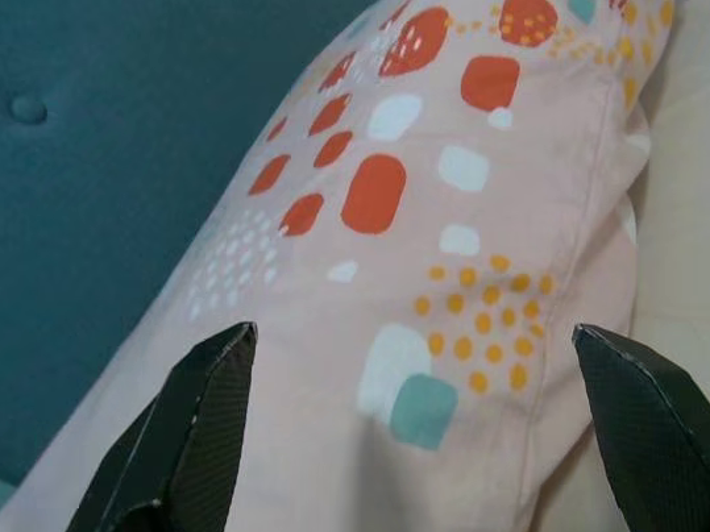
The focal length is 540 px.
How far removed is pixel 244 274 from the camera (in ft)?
0.763

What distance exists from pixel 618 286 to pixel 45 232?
42.1cm

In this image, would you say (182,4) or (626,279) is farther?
(182,4)

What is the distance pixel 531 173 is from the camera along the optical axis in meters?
0.224

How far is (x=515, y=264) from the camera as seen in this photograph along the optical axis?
0.680 feet

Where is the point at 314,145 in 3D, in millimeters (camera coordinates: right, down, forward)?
(-21, -61, 273)

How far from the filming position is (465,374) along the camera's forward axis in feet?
0.617

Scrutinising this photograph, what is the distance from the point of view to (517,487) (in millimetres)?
185

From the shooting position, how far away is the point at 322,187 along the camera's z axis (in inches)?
9.26

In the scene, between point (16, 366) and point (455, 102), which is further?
point (16, 366)

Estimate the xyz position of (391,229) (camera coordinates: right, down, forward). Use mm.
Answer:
(14, -14, 207)

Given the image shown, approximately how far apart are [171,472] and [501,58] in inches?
9.37

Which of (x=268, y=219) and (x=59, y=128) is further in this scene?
(x=59, y=128)

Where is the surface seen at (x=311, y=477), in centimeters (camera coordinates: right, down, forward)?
(-1.4, 6.6, 16.8)

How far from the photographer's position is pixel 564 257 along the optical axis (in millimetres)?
217

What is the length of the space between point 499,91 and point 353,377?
0.147m

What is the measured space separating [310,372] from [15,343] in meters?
0.338

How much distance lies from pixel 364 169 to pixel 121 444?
17.0 centimetres

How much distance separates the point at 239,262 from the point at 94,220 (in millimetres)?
274

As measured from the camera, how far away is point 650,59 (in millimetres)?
292

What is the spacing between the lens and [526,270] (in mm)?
208
